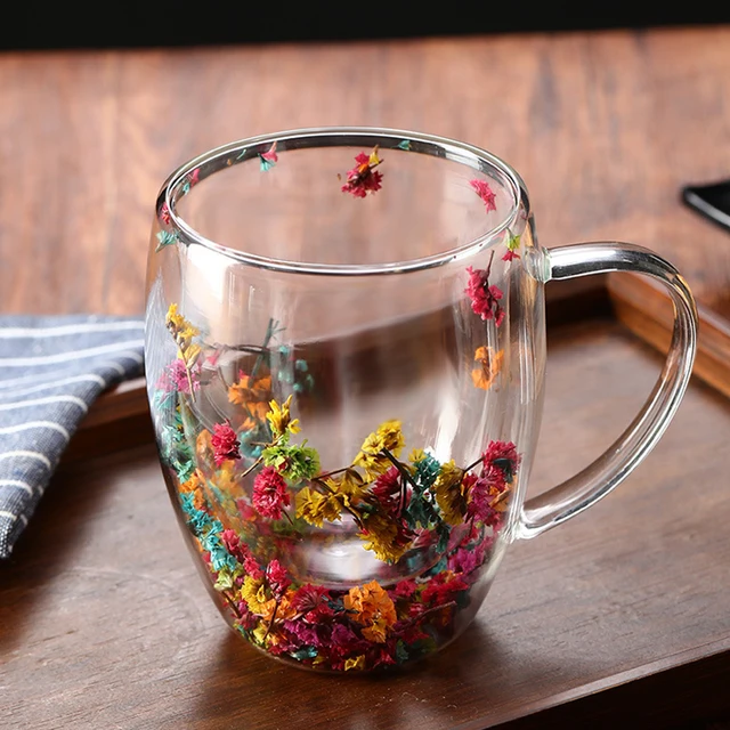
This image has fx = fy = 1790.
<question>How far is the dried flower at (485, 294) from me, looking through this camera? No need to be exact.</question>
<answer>Approx. 386 mm.</answer>
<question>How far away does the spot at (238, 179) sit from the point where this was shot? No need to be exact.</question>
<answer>Approx. 440 mm.</answer>
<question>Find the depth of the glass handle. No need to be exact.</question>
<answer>Approx. 420 mm.</answer>
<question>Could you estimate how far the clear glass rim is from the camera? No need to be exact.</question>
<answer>Approx. 438 mm.</answer>
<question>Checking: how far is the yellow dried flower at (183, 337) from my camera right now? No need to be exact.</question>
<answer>Approx. 396 mm.</answer>
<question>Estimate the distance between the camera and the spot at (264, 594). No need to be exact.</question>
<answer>Approx. 407 mm.</answer>
